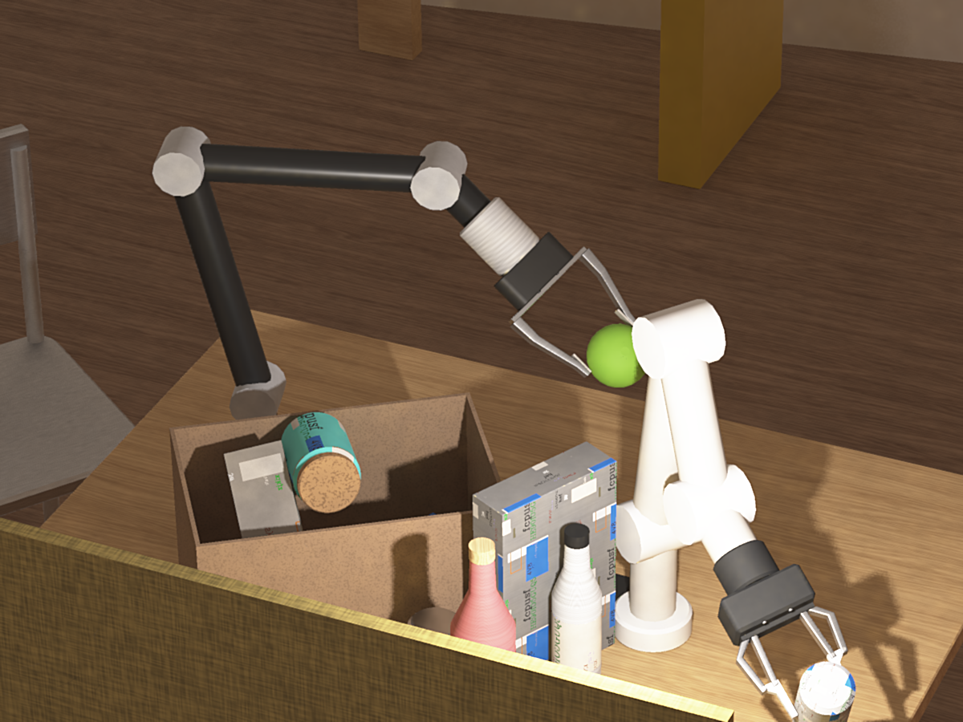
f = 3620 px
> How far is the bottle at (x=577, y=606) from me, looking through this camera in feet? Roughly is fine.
14 feet
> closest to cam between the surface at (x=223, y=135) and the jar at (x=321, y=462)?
the jar at (x=321, y=462)
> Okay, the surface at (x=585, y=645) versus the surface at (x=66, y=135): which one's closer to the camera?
the surface at (x=585, y=645)
